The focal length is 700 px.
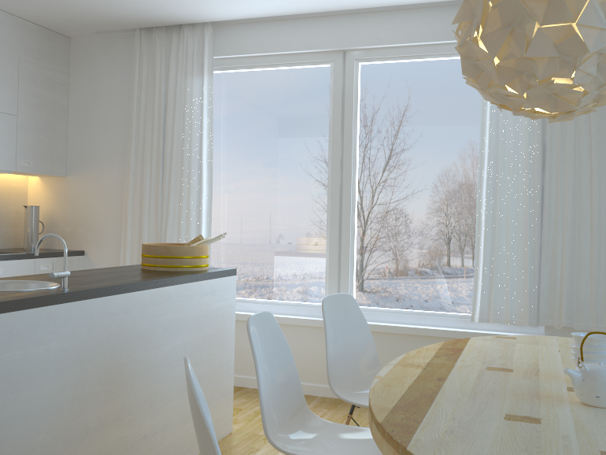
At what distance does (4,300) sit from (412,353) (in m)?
1.54

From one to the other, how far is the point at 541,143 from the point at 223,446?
2655mm

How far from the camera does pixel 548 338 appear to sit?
3288 mm

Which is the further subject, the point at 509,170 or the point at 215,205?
the point at 215,205

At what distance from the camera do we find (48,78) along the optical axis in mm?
5394

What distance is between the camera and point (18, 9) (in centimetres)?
485

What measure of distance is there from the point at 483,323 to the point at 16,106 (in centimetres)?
367

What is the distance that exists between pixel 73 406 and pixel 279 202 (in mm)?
2781

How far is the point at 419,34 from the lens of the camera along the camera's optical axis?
4.75 meters

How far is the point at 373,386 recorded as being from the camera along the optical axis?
2198 mm

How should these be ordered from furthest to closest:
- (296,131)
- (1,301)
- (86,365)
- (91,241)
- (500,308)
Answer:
(91,241), (296,131), (500,308), (86,365), (1,301)

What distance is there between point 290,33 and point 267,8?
312 millimetres

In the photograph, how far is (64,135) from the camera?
5.60 meters

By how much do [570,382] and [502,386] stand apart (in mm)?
264

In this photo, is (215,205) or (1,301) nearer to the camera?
(1,301)

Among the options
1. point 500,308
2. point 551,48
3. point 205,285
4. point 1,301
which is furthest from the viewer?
point 500,308

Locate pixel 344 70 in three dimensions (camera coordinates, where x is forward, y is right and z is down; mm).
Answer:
(5029, 297, -1134)

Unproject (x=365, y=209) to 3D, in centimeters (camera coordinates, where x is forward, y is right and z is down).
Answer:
(496, 44, -13)

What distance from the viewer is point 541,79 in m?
2.15

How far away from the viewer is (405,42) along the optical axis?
188 inches

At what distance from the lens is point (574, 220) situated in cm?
438

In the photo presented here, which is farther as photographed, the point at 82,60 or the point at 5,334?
the point at 82,60

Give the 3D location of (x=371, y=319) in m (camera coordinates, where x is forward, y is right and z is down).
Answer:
(4.92, 0.47, 0.64)
